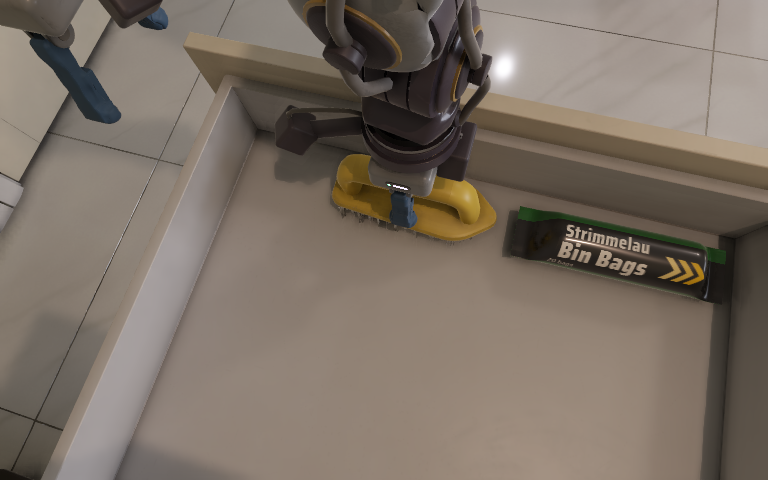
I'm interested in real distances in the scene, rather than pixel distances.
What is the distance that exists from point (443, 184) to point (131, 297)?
0.282 m

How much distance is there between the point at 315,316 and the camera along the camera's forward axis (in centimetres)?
44.0

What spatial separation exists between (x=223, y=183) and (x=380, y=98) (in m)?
0.280

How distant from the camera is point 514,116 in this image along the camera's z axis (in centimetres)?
37.3

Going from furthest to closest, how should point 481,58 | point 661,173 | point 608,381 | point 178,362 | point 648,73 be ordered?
point 648,73 > point 178,362 > point 608,381 > point 661,173 > point 481,58

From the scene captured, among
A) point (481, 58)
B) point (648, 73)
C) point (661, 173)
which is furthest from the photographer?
point (648, 73)

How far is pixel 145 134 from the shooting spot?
1076mm

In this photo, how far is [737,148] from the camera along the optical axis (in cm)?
35.1

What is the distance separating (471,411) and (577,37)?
1.021m

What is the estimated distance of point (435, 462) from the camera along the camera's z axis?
1.295 feet

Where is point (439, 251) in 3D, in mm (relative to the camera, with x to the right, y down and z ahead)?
(57, 12, 452)

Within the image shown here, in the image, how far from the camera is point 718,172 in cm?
36.7

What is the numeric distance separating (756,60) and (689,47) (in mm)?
149

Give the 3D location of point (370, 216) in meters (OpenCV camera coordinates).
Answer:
(-0.014, -0.024, 0.454)

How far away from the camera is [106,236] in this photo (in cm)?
100.2

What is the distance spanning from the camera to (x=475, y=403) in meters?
0.407

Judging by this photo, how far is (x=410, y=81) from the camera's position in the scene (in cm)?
21.6

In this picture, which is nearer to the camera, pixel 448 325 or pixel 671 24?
pixel 448 325

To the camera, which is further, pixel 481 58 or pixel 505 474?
pixel 505 474

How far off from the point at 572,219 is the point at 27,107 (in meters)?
1.209

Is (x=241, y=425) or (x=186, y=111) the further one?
(x=186, y=111)

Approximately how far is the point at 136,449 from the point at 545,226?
17.10 inches

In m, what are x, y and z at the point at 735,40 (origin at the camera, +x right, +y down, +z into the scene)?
(0.837, -0.475, 1.056)
